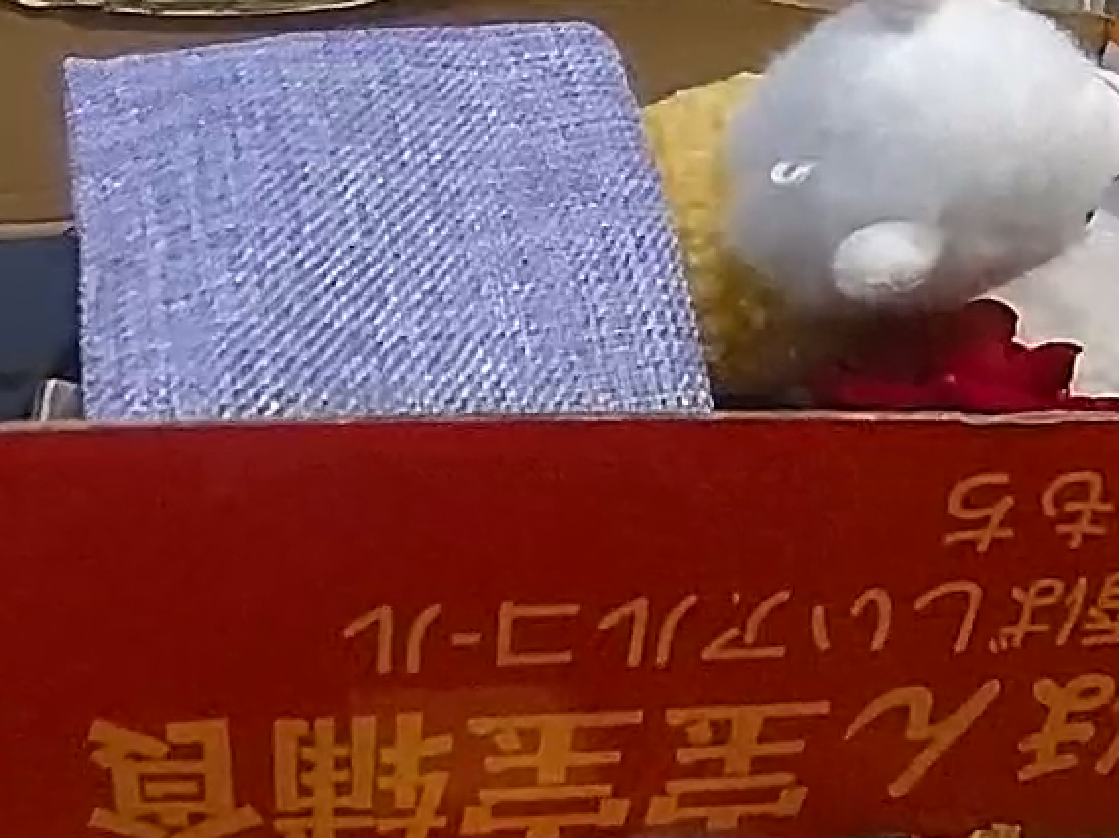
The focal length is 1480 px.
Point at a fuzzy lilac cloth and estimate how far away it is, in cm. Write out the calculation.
Position in the image: (339, 219)
Endpoints: (78, 236), (668, 216)
Size in pixels = √((668 − 78)² + (236 − 216)²) = 590 px
Real size ≈ 9.5 cm
Depth = focal length × real size / size in pixels = 1480 × 9.5 / 590 = 23.8 cm
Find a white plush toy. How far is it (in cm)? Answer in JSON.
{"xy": [917, 158], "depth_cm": 19.9}
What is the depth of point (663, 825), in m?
0.18
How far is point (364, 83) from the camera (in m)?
0.24
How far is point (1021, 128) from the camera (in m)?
0.20
